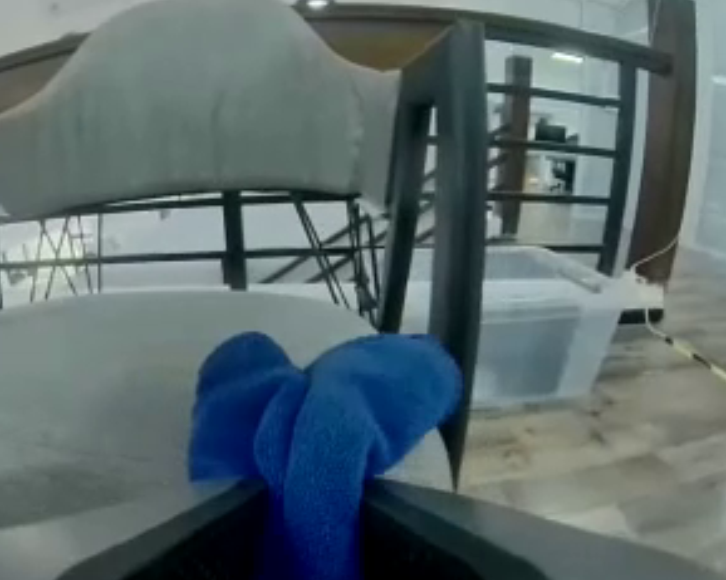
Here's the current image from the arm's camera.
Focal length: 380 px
The depth of the blue cloth near (305, 480) is 93 mm.
The distance between the lens and point (365, 177) is 329 mm.
From the viewpoint of this photo, point (26, 28) is 3178 mm away.
